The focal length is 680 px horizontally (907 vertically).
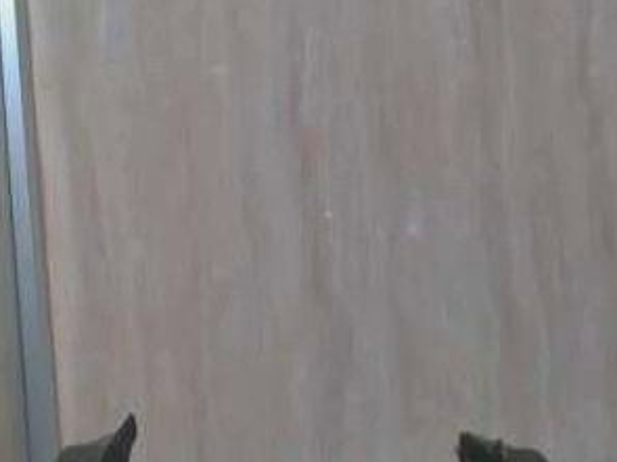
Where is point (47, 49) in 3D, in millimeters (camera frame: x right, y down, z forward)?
(-351, -182, 894)

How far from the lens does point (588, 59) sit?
96.7 cm

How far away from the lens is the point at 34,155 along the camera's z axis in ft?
2.886

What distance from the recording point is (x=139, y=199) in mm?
898

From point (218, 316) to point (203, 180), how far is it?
0.451 ft

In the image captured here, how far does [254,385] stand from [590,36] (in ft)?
1.939

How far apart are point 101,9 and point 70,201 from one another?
0.651 ft

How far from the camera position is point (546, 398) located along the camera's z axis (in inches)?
36.33

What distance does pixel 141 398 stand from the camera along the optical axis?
34.50 inches

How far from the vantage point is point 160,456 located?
2.869 ft

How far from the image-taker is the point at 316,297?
90.8 centimetres

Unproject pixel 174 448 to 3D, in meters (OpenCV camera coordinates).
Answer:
(-0.176, 0.213, 0.877)

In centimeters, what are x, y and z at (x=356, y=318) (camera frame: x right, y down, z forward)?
(6.1, 8.8, 91.1)

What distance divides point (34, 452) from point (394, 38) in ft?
2.066

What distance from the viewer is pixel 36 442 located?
0.852 meters

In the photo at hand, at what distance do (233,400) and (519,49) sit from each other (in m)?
0.533

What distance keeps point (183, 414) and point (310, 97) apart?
1.182 feet

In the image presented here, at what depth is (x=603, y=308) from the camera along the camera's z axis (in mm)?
939
